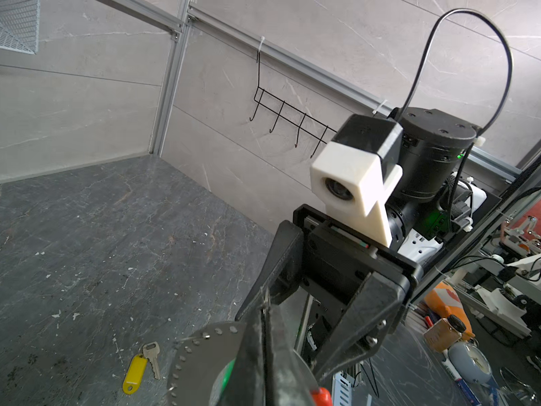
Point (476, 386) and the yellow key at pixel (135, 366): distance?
32 in

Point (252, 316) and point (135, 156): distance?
35 in

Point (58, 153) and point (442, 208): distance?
32 in

